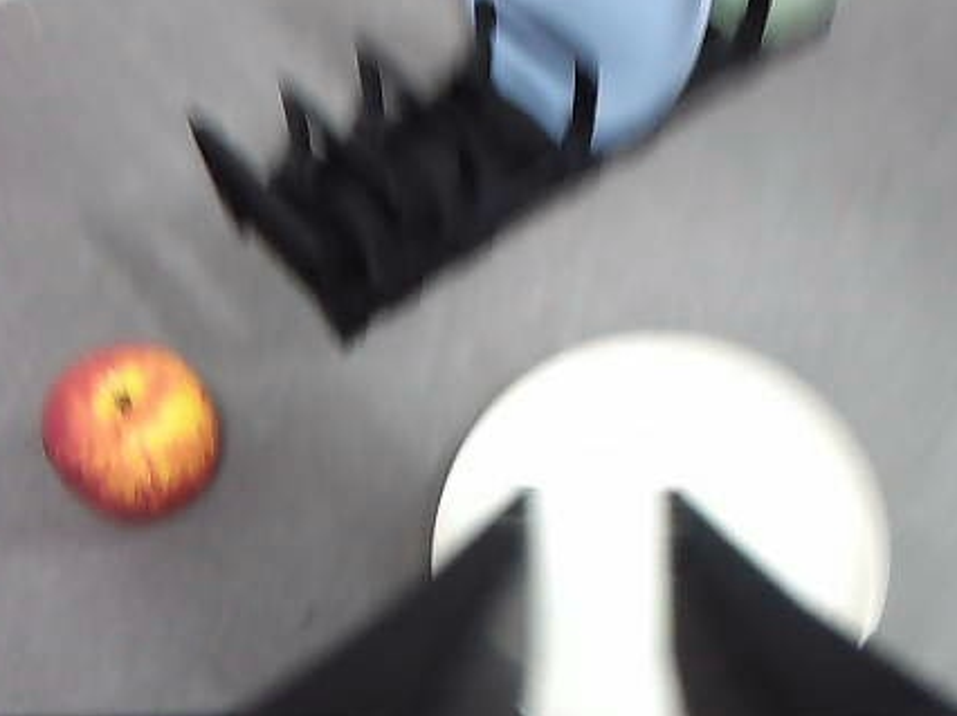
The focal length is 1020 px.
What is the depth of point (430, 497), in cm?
49.7
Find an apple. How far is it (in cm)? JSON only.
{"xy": [129, 414], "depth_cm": 44.9}
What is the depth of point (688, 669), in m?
0.10
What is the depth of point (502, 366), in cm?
54.2
